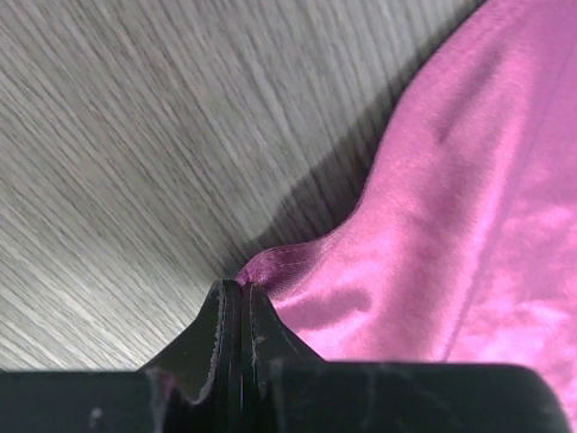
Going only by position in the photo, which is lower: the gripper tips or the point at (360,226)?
In the photo, the gripper tips appear lower than the point at (360,226).
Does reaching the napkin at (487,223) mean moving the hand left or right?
Right, as far as I can tell.
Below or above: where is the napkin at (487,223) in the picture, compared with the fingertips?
In the picture, the napkin at (487,223) is above the fingertips.
